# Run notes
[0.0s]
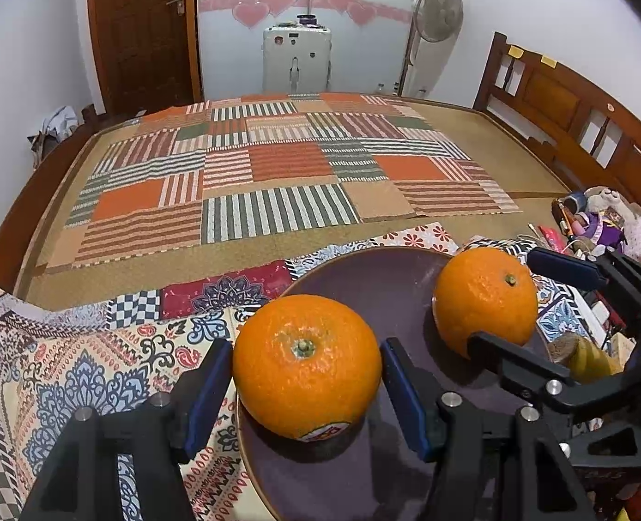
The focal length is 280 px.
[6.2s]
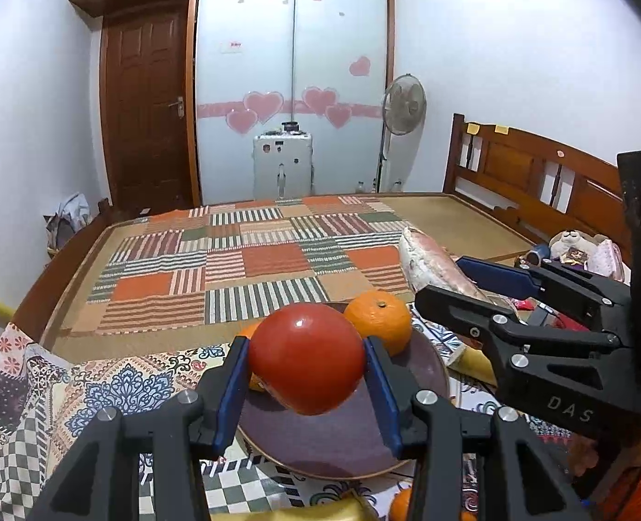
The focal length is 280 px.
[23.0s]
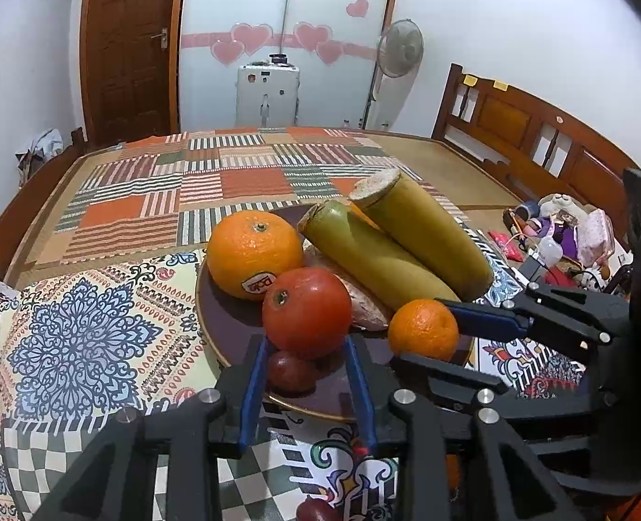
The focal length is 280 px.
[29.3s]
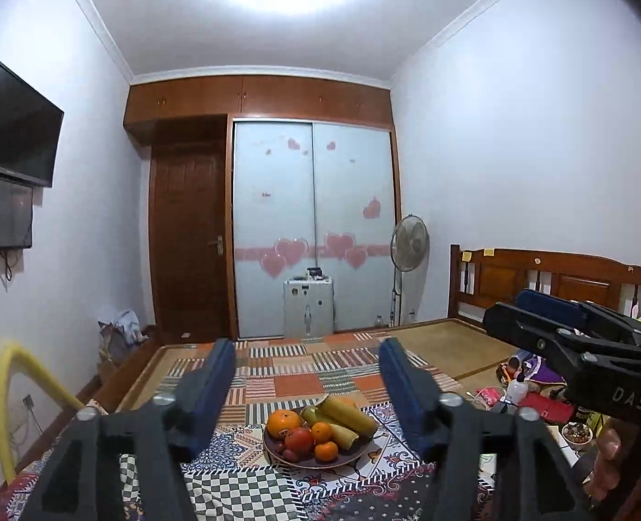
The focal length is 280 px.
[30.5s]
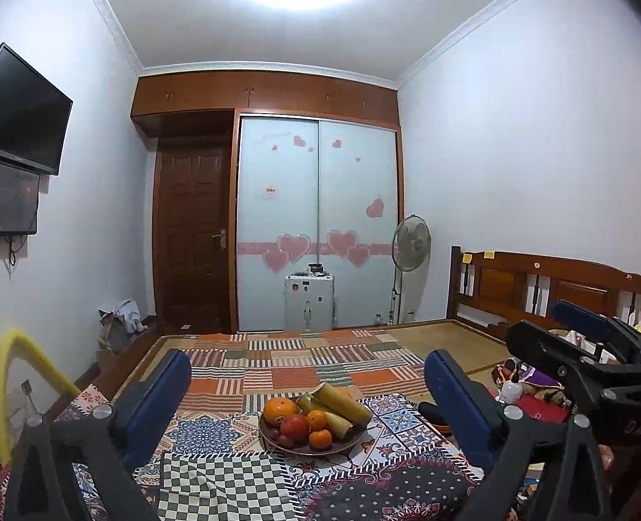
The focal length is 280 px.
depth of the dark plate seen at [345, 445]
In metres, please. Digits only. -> 0.390
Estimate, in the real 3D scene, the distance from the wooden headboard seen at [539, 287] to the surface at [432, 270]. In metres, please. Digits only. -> 1.030
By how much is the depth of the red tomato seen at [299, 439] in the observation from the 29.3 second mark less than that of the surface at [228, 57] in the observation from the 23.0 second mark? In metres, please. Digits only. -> 1.085
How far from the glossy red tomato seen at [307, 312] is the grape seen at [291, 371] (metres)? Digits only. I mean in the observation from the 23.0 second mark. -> 0.029
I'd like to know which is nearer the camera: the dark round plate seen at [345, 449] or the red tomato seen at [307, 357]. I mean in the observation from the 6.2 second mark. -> red tomato
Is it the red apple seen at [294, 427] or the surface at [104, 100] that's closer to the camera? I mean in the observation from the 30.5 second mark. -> red apple seen at [294, 427]
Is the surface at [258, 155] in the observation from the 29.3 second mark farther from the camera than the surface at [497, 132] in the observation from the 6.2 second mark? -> Yes.
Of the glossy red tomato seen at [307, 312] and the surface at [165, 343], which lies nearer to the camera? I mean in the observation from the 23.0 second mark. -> glossy red tomato seen at [307, 312]
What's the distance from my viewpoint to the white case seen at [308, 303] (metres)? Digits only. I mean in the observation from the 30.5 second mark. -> 2.060
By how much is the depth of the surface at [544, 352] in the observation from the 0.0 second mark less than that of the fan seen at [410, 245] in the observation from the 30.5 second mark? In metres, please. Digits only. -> 1.914
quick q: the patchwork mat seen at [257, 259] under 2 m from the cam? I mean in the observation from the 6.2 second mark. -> Yes.
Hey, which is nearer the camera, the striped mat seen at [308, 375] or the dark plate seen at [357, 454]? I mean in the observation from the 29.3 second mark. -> dark plate
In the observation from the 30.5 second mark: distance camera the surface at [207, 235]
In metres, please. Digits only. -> 2.767
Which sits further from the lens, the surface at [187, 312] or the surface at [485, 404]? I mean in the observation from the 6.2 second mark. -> surface at [187, 312]
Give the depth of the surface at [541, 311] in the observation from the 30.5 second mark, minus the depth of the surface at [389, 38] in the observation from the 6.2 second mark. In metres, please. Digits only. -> -0.591
